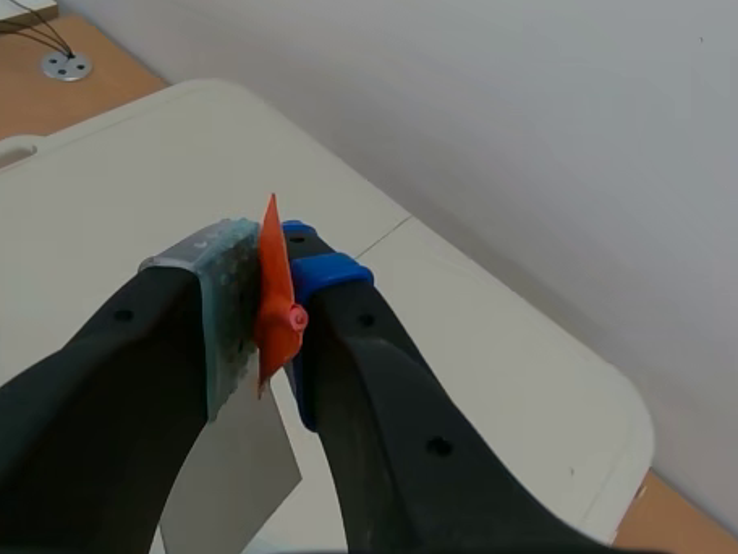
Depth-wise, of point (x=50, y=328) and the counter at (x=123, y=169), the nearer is point (x=50, y=328).
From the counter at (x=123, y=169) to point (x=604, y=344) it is 53 cm.
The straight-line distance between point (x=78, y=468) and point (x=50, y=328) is 41 cm.
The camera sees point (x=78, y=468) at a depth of 7 cm.
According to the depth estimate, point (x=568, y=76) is 57 cm from the camera.
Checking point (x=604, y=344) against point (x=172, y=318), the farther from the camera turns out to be point (x=604, y=344).
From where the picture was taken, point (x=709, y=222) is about 57 cm away.
